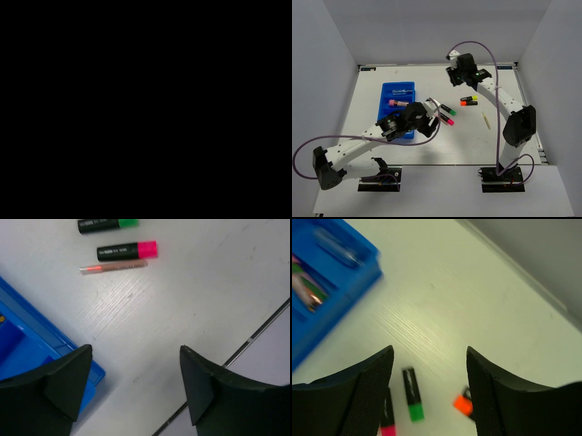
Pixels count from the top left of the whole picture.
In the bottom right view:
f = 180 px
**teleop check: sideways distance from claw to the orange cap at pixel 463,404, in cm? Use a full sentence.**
The horizontal offset in the image from the tool tip to the orange cap at pixel 463,404 is 6.0 centimetres right.

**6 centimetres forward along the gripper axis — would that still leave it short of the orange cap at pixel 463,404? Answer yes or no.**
No.

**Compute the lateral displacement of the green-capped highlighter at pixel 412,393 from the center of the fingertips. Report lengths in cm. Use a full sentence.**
The lateral offset of the green-capped highlighter at pixel 412,393 from the gripper fingertips is 4.1 centimetres left.

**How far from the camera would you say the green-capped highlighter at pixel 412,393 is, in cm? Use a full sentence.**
From the lens, the green-capped highlighter at pixel 412,393 is about 34.4 centimetres away.

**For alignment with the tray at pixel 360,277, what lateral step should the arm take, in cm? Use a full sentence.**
I need to move sideways to line up with the tray at pixel 360,277, and the move is 12.1 centimetres left.

